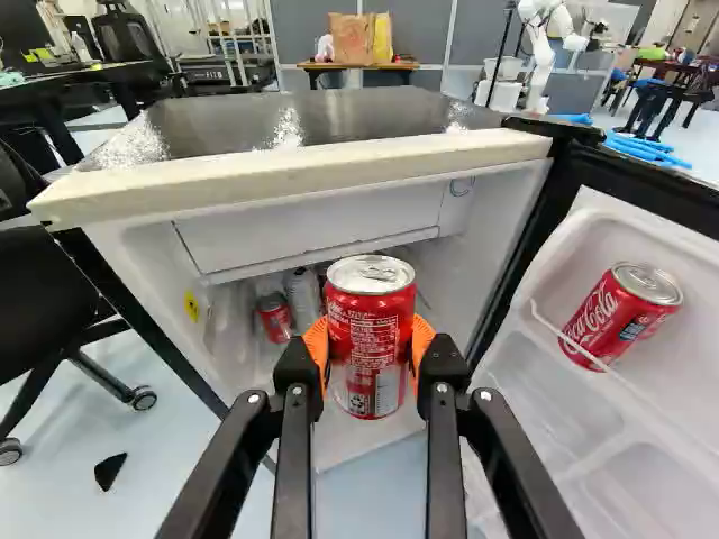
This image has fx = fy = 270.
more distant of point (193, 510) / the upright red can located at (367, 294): upright red can located at (367, 294)
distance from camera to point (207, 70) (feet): 14.9
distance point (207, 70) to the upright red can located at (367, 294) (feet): 20.9
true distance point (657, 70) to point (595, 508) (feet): 21.0
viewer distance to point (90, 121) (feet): 12.0
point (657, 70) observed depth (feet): 12.5
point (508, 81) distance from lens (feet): 7.5
